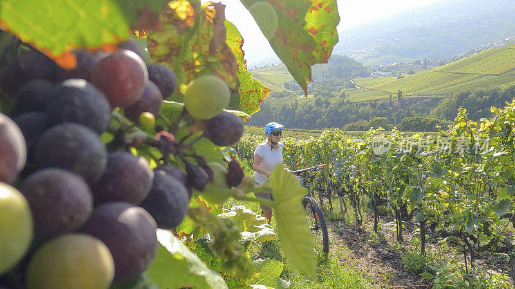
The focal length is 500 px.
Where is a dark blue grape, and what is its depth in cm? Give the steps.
Position in the image: (57, 201)
Endpoints: (33, 173), (79, 228)
Size in the image = √((79 − 33)² + (228 − 173)²) = 72 px
Physical size ≈ 1.4 cm
Depth = focal length × physical size / size in the image = 500 × 1.4 / 72 = 9.7 cm
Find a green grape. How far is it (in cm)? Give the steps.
Position in the image: (206, 97)
Endpoints: (187, 110), (226, 84)
Size in the image = √((226 − 187)² + (110 − 84)²) = 47 px
Physical size ≈ 1.3 cm
Depth = focal length × physical size / size in the image = 500 × 1.3 / 47 = 13.8 cm
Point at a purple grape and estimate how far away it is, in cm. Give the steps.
Position in the image: (125, 237)
Endpoints: (105, 203), (144, 270)
Size in the image = √((144 − 105)² + (270 − 203)²) = 78 px
Physical size ≈ 1.7 cm
Depth = focal length × physical size / size in the image = 500 × 1.7 / 78 = 10.9 cm
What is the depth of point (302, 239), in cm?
13.8
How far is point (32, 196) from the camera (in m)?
0.10
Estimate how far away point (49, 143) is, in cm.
10.7
